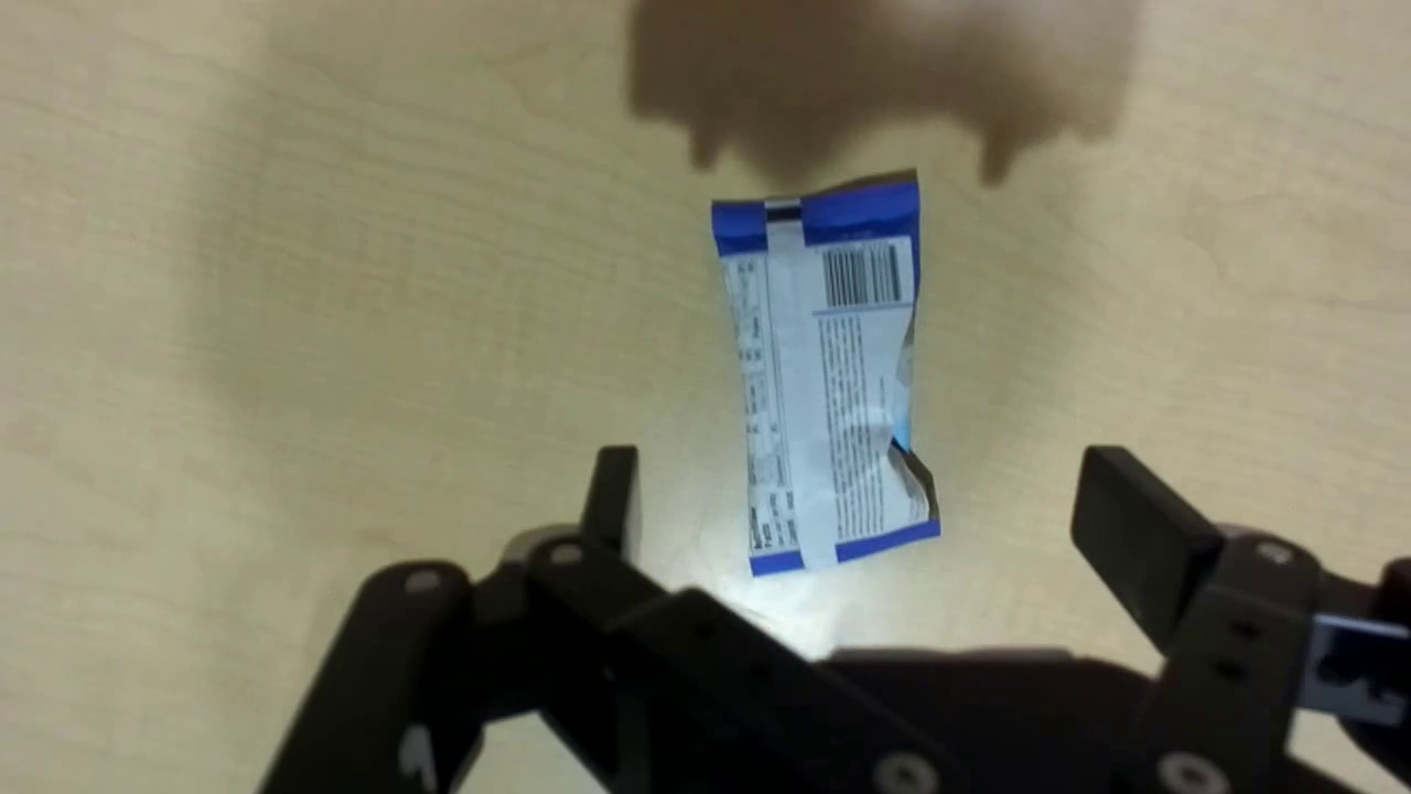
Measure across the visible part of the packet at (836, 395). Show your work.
True size ~ 13.4 cm
Opposite edges: (814, 195), (854, 558)
Size in pixels = sqrt((854 - 814)**2 + (558 - 195)**2) = 365 px
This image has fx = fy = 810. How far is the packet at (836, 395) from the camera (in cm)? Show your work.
Depth = focal length * true size / size in pixels = 810 * 13.4 / 365 = 29.7 cm
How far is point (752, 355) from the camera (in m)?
0.286
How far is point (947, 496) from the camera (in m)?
0.301
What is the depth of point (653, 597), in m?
0.103
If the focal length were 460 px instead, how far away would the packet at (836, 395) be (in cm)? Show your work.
Depth = focal length * true size / size in pixels = 460 * 13.4 / 365 = 16.9 cm
